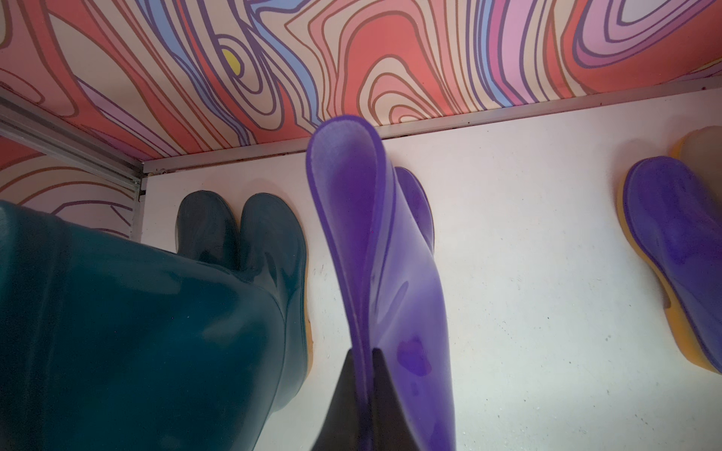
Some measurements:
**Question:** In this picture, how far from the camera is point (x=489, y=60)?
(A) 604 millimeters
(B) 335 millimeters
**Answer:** (B) 335 millimeters

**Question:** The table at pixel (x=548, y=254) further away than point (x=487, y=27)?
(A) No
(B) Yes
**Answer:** (B) Yes

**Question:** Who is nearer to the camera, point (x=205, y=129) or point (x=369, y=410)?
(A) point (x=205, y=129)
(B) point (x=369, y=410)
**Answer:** (B) point (x=369, y=410)

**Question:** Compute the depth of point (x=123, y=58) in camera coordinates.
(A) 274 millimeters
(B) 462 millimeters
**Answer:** (A) 274 millimeters

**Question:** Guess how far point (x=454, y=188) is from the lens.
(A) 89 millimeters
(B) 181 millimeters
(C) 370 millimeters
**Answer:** (C) 370 millimeters

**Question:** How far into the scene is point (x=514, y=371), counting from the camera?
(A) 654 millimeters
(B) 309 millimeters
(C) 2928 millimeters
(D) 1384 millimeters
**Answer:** (B) 309 millimeters

